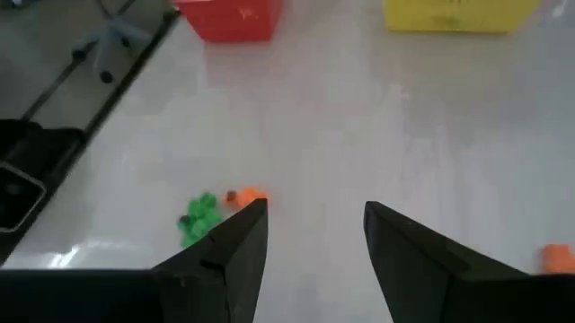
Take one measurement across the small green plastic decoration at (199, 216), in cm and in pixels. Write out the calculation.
Physical size ≈ 3.4 cm
Opposite edges: (182, 232), (216, 201)
Size in the image = sqrt((216 - 182)^2 + (232 - 201)^2) = 46 px
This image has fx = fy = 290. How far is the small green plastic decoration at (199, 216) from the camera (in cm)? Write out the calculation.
Distance = focal length * physical size / size in the image = 290 * 3.4 / 46 = 21.4 cm
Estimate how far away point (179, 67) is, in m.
0.339
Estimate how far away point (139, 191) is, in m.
0.246
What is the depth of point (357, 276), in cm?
18.5
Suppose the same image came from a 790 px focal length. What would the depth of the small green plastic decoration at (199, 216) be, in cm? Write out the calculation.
Distance = focal length * physical size / size in the image = 790 * 3.4 / 46 = 58.4 cm
